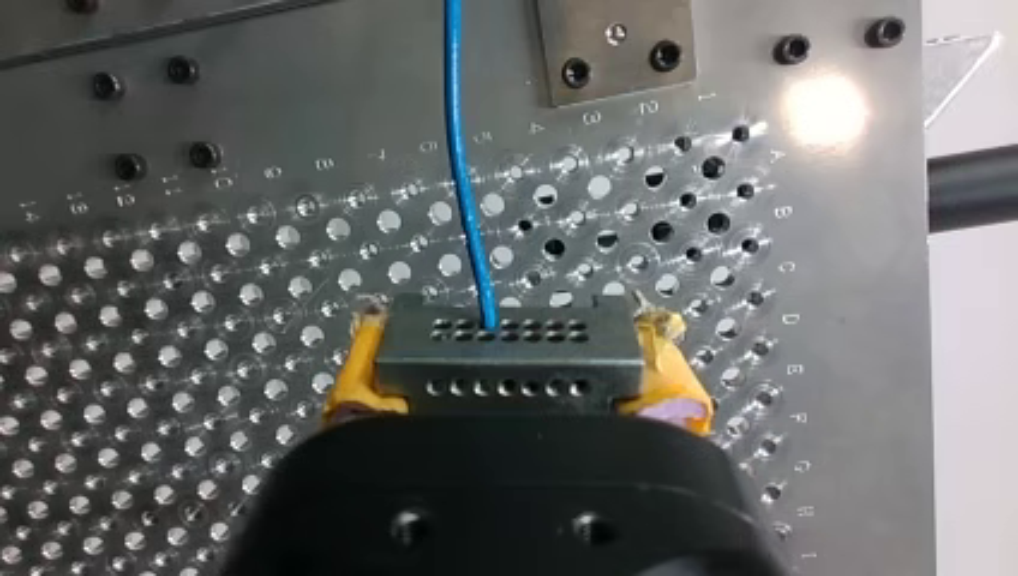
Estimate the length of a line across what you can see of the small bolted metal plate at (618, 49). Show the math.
True span: about 5.2 cm
Edge pixels: (543, 54), (693, 40)
Apparent span = sqrt((693 - 543)^2 + (54 - 40)^2) = 151 px
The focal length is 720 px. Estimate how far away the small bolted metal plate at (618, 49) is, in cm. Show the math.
Distance = focal length * true span / apparent span = 720 * 5.2 / 151 = 24.8 cm
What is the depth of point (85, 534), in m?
0.317
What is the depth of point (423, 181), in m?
0.272
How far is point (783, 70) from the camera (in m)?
0.258
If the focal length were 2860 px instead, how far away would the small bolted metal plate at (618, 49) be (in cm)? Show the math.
Distance = focal length * true span / apparent span = 2860 * 5.2 / 151 = 98.5 cm
